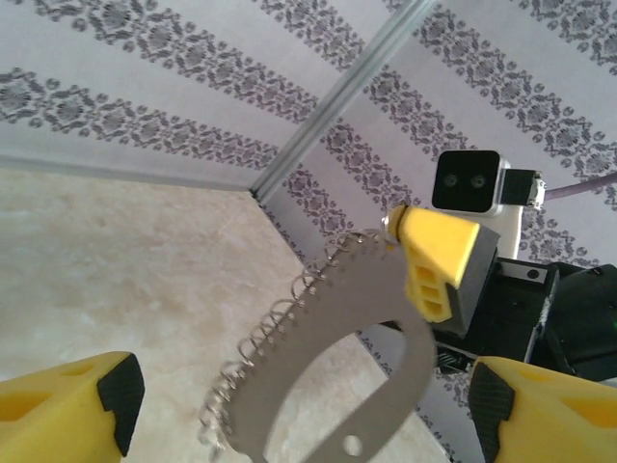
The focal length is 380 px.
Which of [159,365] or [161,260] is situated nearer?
[159,365]

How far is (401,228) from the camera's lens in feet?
0.58

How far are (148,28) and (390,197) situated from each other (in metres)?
0.50

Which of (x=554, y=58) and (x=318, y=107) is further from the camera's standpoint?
(x=318, y=107)

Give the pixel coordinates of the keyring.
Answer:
[386,309]

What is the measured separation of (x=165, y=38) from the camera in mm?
474

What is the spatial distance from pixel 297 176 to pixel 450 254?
70.2cm

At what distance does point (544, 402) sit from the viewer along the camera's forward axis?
0.07 metres

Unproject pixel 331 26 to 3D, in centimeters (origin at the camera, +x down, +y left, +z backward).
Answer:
(-35.1, -4.9, -63.5)

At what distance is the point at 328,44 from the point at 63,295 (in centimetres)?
57.0

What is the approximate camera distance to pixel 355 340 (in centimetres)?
68.5

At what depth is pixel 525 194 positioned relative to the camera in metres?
0.24

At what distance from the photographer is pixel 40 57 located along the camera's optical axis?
404 millimetres

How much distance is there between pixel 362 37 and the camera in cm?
70.8

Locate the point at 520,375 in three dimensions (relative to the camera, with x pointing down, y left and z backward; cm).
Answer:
(2.9, -4.5, -7.8)

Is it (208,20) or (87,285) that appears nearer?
(87,285)

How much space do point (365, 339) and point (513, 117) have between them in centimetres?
49.3

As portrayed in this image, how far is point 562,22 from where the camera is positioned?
0.60 metres
